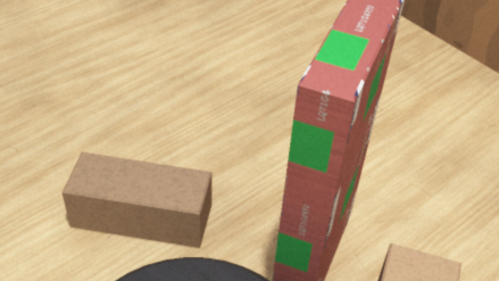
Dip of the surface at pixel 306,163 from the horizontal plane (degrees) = 90
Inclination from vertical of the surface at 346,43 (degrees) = 90
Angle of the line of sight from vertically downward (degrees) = 47
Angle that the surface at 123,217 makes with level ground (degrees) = 90
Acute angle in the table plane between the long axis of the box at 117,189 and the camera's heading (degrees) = 83
